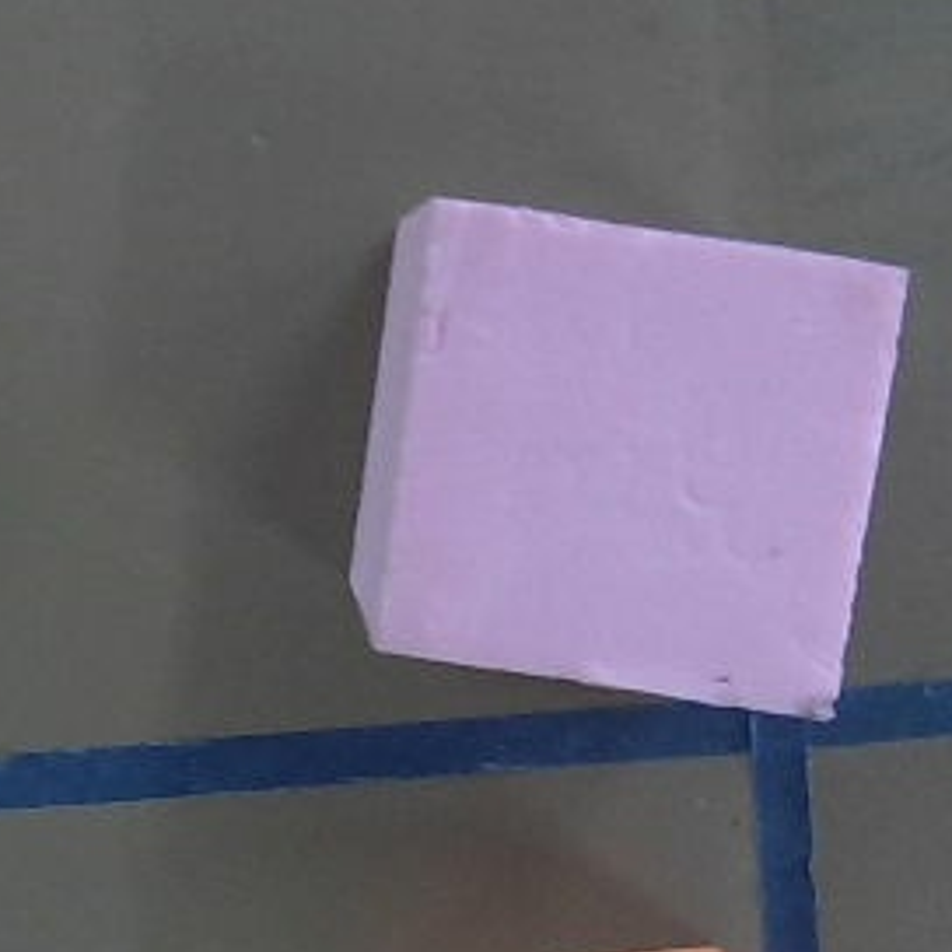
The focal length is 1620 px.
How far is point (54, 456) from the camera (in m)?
0.268
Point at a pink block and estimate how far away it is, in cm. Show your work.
Location: (624, 418)
Opposite edges: (587, 680), (656, 231)
Size in the image = sqrt((656 - 587)^2 + (680 - 231)^2) = 454 px
Physical size: about 5.9 cm
Depth = focal length * physical size / size in the image = 1620 * 5.9 / 454 = 21.1 cm
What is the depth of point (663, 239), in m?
0.207
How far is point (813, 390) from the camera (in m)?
0.210
